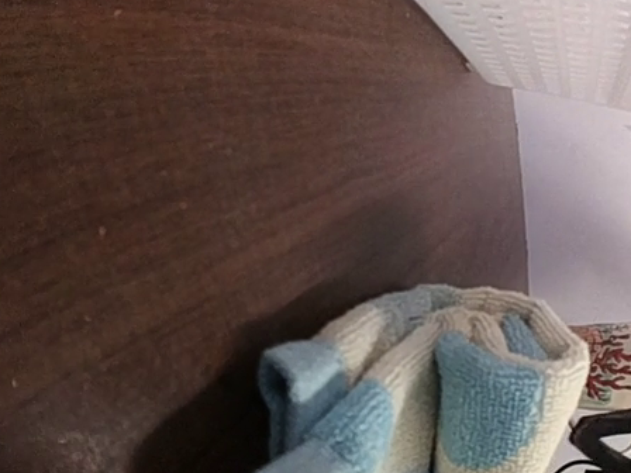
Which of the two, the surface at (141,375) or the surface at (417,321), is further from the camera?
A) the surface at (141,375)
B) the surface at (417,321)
B) the surface at (417,321)
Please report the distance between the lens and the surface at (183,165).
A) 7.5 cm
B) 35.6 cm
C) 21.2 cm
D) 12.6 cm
A) 7.5 cm
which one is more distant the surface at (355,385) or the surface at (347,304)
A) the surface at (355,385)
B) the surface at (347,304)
B) the surface at (347,304)
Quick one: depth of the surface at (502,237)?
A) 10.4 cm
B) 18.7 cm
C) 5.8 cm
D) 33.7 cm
D) 33.7 cm
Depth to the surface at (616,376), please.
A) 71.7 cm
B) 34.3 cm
B) 34.3 cm
